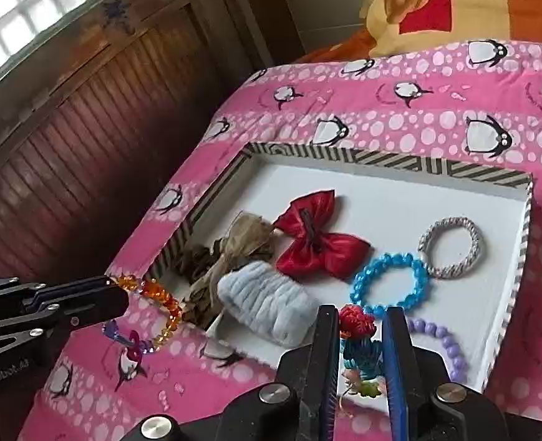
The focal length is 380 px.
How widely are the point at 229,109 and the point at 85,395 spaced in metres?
0.453

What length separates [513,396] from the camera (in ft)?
0.666

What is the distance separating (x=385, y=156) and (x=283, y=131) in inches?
7.22

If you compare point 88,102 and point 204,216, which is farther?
point 88,102

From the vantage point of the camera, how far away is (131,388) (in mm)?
340

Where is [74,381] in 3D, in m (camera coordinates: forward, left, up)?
(0.374, 0.234, -0.178)

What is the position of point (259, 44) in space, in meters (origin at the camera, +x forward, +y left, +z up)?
(0.810, 0.041, 0.394)

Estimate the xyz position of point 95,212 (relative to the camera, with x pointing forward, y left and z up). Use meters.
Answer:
(0.589, 0.293, 0.012)

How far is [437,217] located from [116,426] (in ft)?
1.211

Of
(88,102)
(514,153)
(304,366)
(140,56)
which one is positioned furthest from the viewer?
(140,56)

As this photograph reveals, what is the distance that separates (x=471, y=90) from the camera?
39.0cm

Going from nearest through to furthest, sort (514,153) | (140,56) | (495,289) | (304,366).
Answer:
(304,366) < (495,289) < (514,153) < (140,56)

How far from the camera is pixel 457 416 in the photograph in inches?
2.55

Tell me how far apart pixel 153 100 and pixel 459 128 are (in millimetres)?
515

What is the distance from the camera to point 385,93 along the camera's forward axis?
46.1 cm

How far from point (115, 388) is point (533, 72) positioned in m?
0.586

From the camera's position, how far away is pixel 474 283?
27.0 cm

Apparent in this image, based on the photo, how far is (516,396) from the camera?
20.2 centimetres

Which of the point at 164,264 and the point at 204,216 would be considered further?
the point at 204,216

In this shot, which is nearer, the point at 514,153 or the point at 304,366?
the point at 304,366

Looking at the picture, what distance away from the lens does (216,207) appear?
44.4 cm

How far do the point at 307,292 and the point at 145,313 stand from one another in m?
0.198

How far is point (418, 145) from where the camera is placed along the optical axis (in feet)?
1.289
